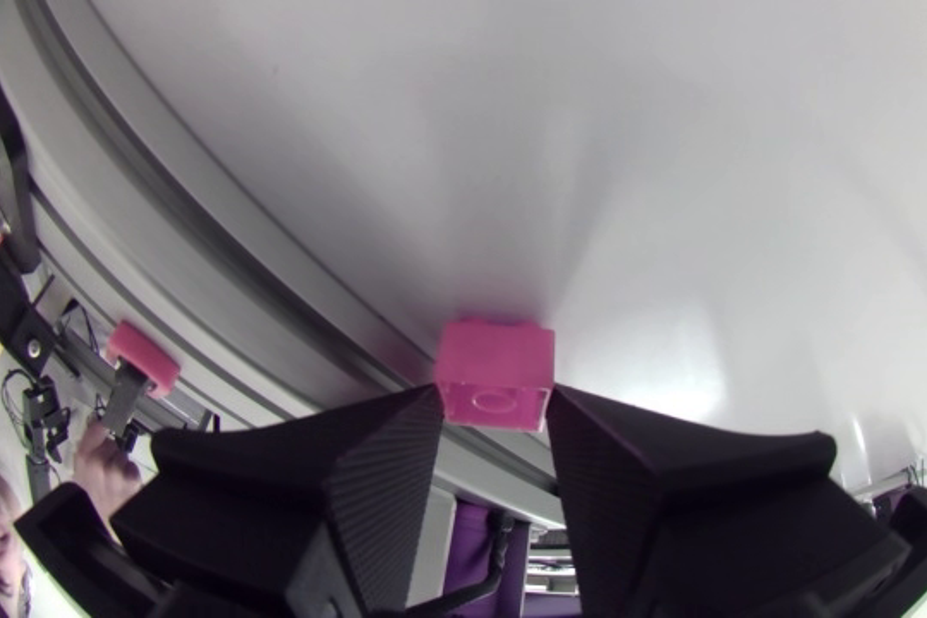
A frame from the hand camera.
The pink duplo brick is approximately 1.2 in in width.
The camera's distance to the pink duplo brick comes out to 3.8 in.
